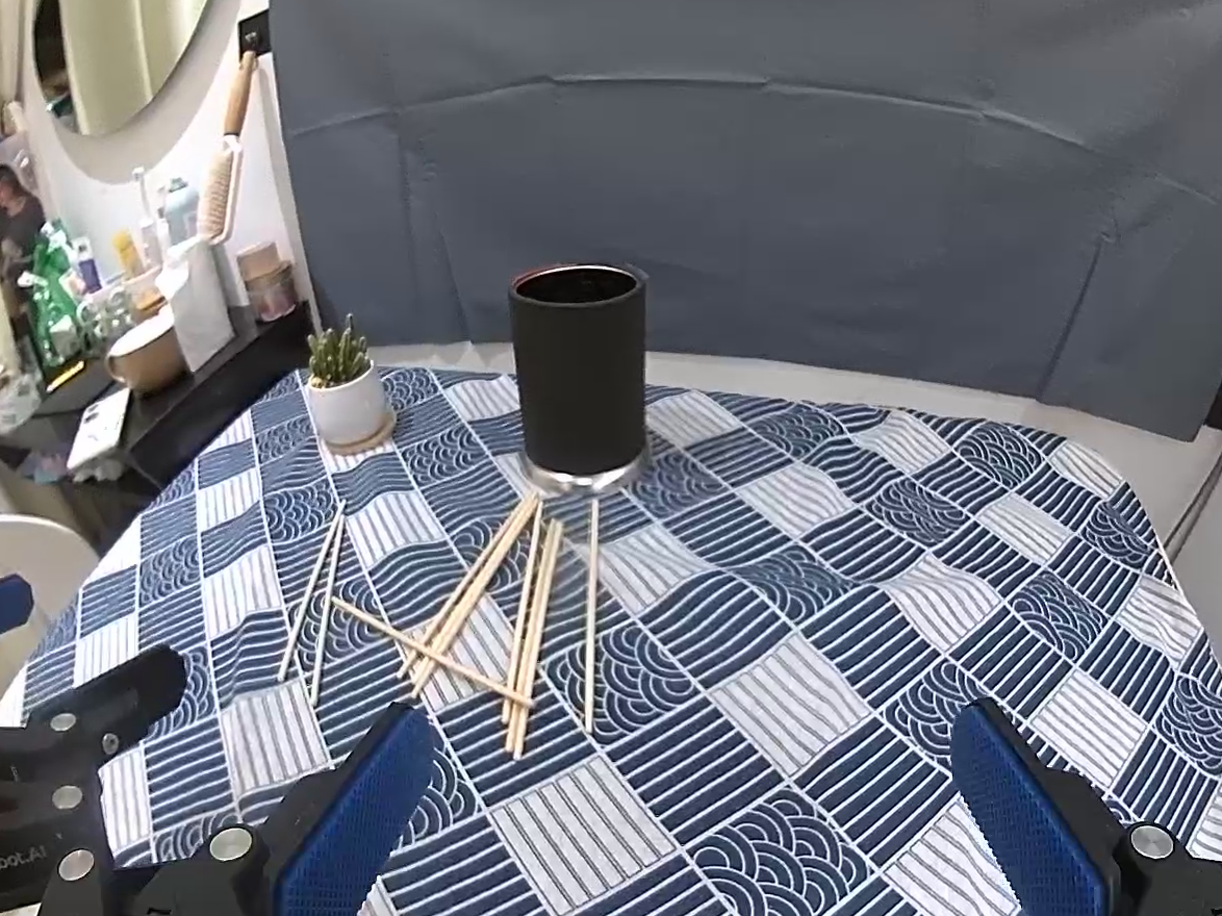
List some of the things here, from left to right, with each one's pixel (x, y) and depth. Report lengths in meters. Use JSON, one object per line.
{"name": "hair brush", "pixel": [221, 186], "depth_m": 0.515}
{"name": "small potted cactus", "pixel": [349, 407], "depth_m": 0.535}
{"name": "wooden chopstick", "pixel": [451, 617], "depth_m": 0.411}
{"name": "black cylindrical container", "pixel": [579, 331], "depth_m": 0.441}

